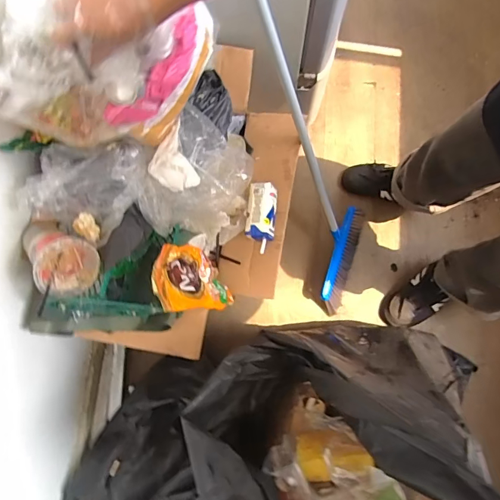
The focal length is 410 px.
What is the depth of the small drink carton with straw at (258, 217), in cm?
78.2
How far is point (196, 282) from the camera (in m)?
0.703
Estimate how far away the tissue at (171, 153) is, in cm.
63.8
